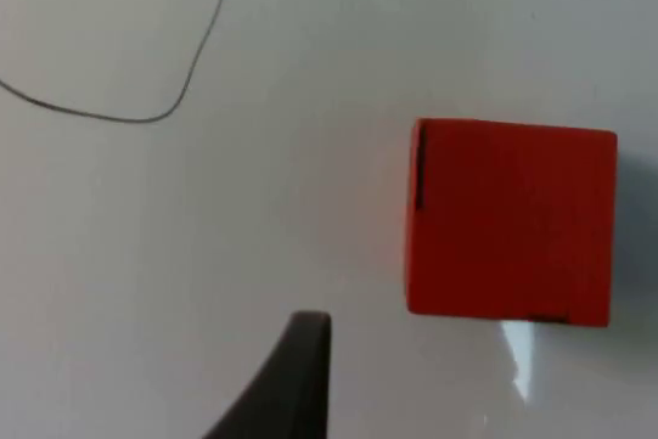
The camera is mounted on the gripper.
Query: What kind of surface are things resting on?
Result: A smooth, pale, shiny surface
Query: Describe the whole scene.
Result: A red cube with a few black marks along its edges sits on the right side of a pale, shiny surface. A thin dark line, like a wire or a drawn line, curves across the upper left corner. A dark, pointed shape, probably part of the gripper, reaches in from the bottom edge.
Query: How wide does the red cube at (511, 221) measure? Use a full sentence.
Result: The red cube at (511, 221) is approximately 5.1 cm in width.
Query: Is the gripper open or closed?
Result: It isn't possible to tell, because only one dark shape that may be a gripper finger is in view.
